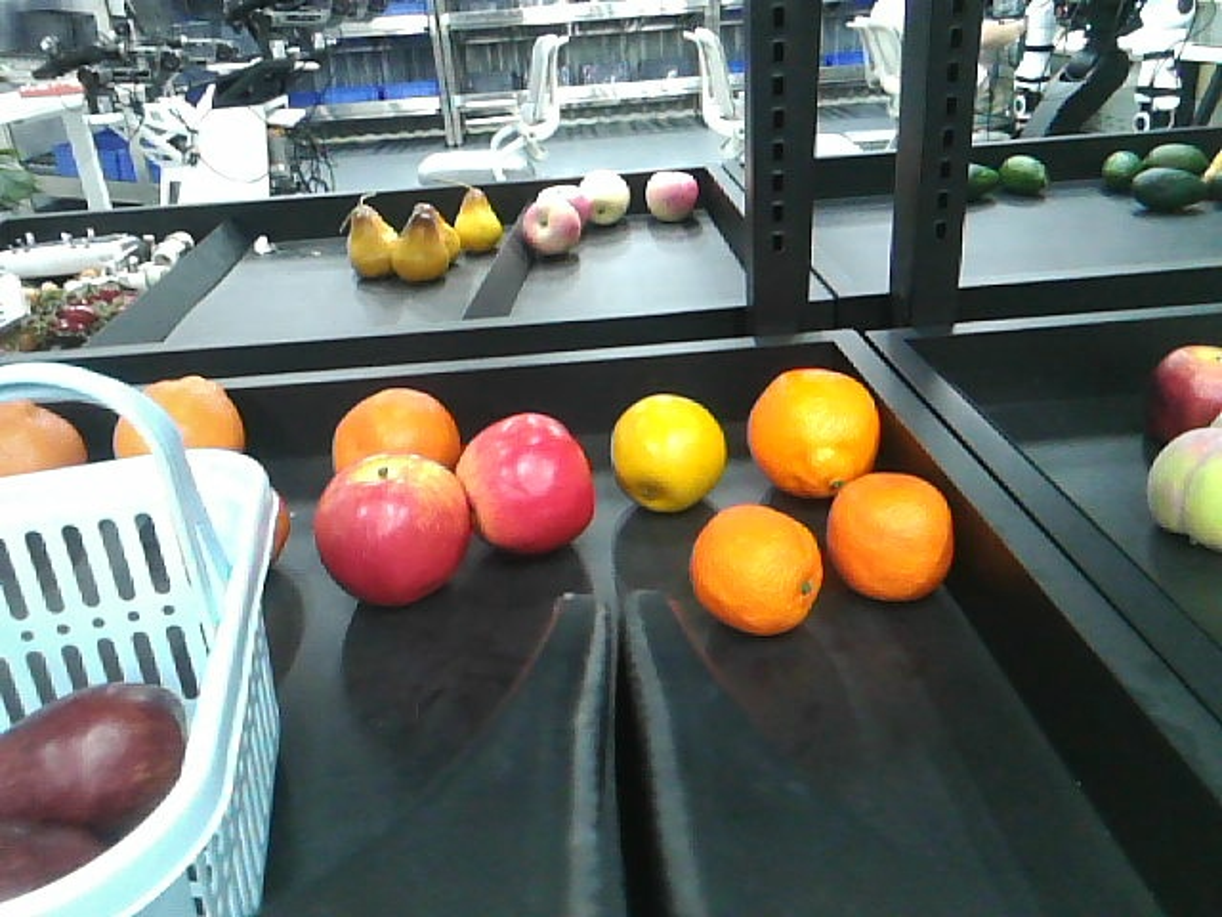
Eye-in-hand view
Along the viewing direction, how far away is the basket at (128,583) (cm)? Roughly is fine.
50
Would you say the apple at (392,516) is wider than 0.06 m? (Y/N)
Y.
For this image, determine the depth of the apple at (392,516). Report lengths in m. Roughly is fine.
0.57
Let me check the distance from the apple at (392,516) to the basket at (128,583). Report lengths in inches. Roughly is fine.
6
